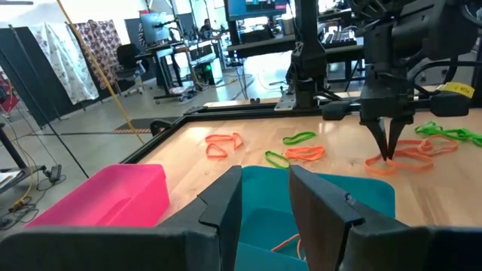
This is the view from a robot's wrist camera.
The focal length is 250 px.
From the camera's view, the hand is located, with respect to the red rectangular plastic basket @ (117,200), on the right.
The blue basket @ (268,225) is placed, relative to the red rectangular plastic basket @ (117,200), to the right in this shot.
